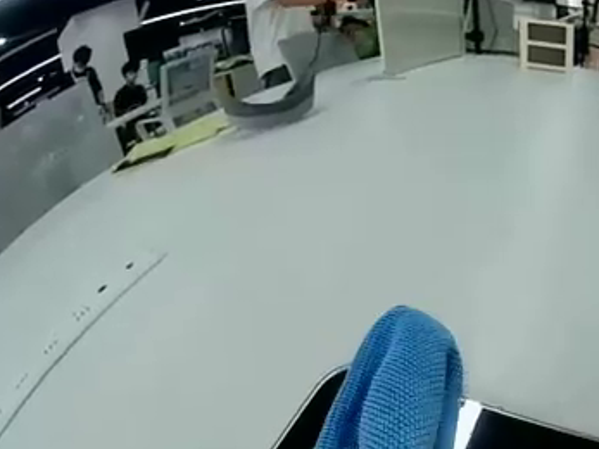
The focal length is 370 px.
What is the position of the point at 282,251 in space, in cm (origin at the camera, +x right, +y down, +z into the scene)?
(-1.3, 1.9, 26.7)

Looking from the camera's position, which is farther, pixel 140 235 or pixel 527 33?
pixel 527 33

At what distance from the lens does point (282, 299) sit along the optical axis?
0.220 meters

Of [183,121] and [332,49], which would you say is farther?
[183,121]

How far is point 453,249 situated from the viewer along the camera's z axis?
8.74 inches

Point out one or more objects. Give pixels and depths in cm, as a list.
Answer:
- blue knitted cleaning cloth [399,384]: 10.4 cm

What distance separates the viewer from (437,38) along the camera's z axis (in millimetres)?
1115

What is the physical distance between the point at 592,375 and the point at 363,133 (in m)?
0.412

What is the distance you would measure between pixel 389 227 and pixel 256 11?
1.430 m

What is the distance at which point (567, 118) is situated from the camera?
45.3cm

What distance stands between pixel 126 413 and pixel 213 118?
828 mm

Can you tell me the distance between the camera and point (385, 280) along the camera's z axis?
0.693ft

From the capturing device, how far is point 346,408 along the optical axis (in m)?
0.117

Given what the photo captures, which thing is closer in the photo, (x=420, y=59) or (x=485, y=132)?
(x=485, y=132)

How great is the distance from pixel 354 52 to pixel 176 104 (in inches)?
52.76

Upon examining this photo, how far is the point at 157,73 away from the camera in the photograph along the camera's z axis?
3455 mm

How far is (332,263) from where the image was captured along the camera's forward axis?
24.0 cm

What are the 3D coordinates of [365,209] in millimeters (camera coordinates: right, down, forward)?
(52, -12, 292)
